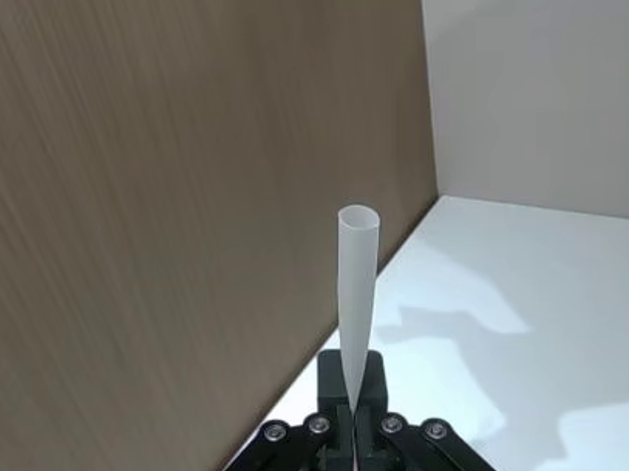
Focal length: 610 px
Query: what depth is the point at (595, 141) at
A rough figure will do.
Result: Maybe 61cm.
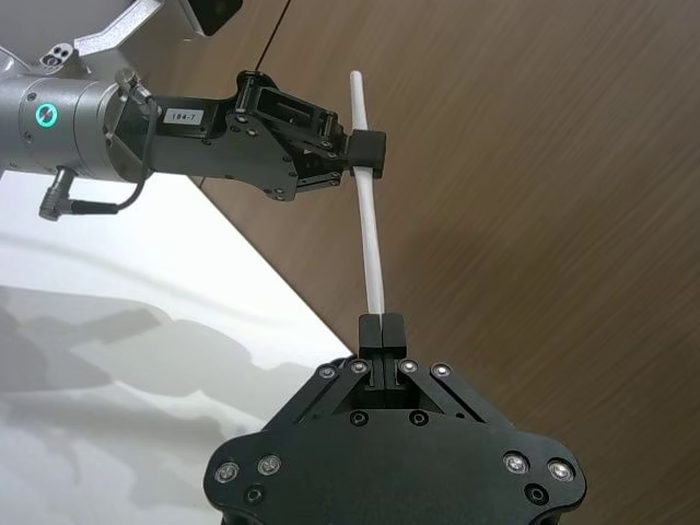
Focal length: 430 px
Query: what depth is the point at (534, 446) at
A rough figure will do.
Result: Maybe 11cm.
